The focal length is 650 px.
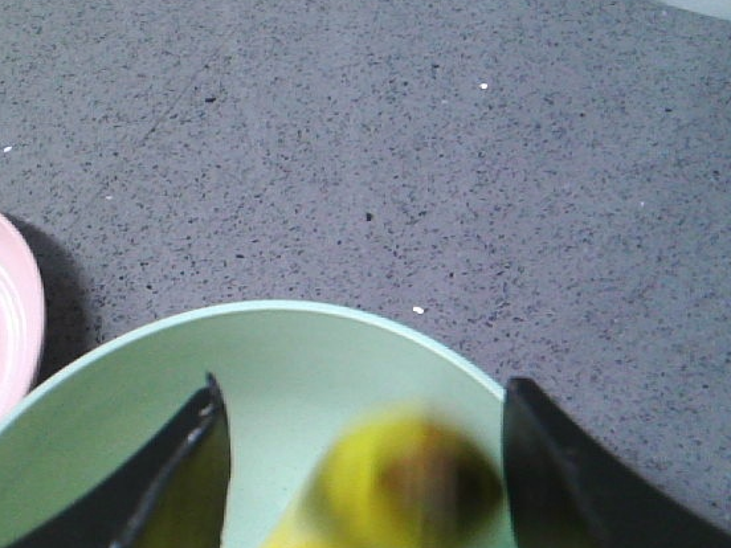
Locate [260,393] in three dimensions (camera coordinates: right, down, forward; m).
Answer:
(-0.037, 0.042, 0.230)

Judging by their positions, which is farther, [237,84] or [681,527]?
[237,84]

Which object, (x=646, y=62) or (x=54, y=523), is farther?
(x=646, y=62)

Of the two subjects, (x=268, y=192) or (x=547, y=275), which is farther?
(x=268, y=192)

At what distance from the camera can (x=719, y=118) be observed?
1.215 ft

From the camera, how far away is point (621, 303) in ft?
1.025

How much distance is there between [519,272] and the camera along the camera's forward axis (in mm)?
322

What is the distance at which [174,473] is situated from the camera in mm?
86

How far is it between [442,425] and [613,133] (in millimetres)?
248

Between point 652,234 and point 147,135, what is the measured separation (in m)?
0.278

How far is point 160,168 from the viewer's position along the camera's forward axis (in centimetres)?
35.6

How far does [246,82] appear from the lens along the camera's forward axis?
0.389 m

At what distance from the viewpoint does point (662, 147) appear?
36.0 cm

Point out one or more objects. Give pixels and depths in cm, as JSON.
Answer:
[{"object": "banana", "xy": [383, 491], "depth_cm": 17.9}]

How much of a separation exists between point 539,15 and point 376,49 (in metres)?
0.110

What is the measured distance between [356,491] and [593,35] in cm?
34.1

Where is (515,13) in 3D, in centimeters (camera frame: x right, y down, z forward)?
(9.7, -16.9, 41.9)

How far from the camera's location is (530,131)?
36.8 cm
